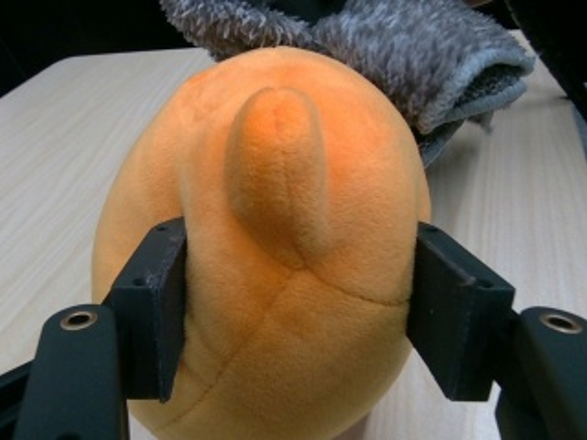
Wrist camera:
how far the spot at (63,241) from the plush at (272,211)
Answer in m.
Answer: Approx. 0.237 meters
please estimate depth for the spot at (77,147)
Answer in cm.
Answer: Approx. 34.7 centimeters
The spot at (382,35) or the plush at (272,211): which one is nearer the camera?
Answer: The plush at (272,211)
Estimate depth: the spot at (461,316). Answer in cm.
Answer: Approx. 7.2 centimeters
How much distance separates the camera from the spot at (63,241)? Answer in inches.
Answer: Approx. 10.1 inches
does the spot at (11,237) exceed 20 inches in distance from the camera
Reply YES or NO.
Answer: NO
